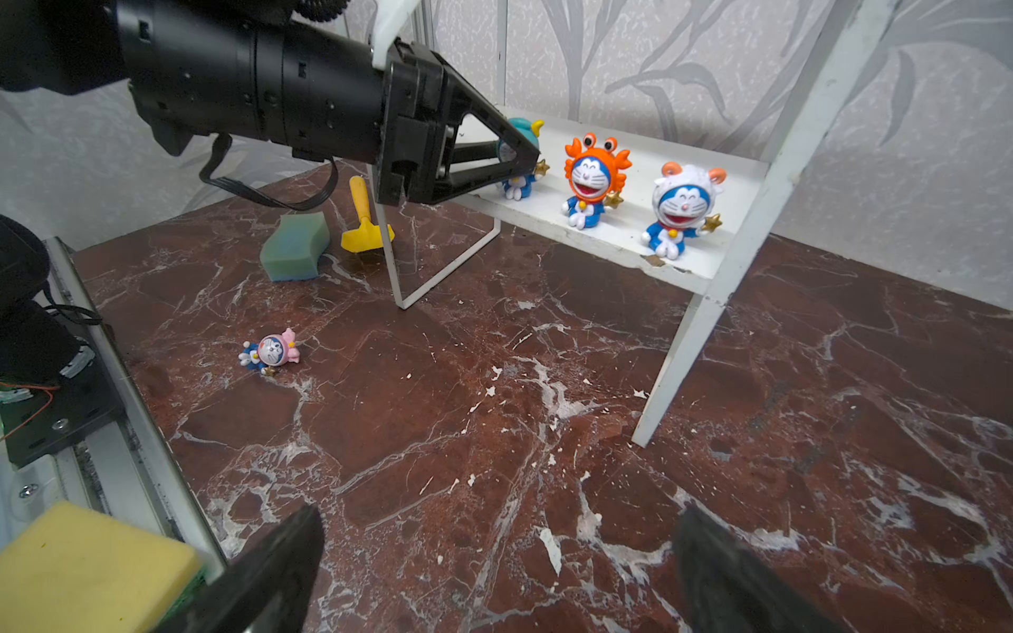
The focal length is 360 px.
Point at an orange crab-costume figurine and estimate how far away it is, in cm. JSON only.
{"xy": [596, 179], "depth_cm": 20.9}
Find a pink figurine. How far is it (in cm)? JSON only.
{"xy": [272, 352], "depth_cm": 34.5}
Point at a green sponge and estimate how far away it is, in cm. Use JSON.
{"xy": [290, 253], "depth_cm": 44.4}
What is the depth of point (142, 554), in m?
0.23
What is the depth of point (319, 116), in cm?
18.0
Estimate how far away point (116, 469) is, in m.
0.29
